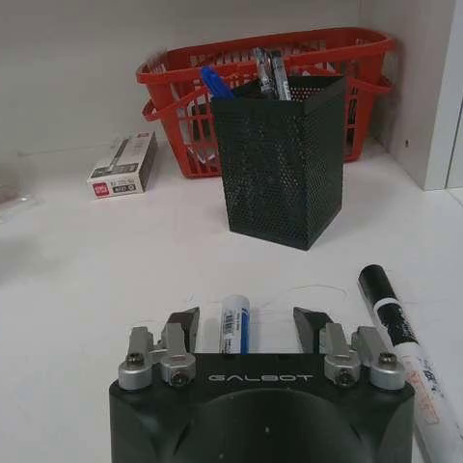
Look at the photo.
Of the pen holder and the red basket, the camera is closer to the pen holder.
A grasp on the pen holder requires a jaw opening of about 9.4 centimeters.
